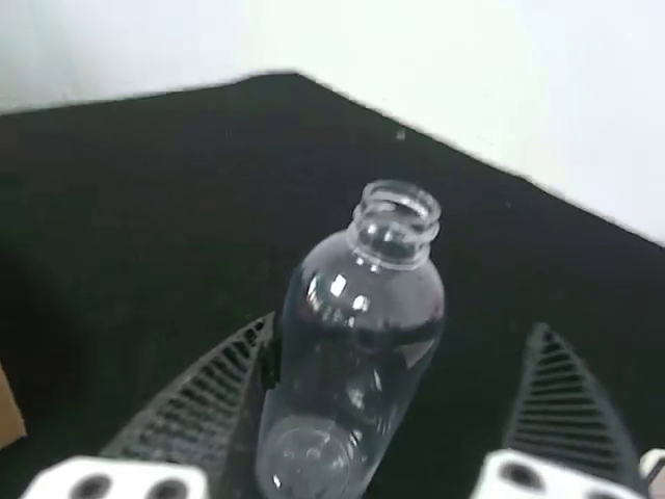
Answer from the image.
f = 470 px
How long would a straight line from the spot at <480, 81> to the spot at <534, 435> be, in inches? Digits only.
15.8
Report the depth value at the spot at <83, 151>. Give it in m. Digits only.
0.328
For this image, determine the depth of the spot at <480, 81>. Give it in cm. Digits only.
42.7
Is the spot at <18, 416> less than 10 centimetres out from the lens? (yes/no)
no
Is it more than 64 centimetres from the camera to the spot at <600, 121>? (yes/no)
no
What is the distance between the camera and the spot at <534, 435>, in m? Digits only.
0.083
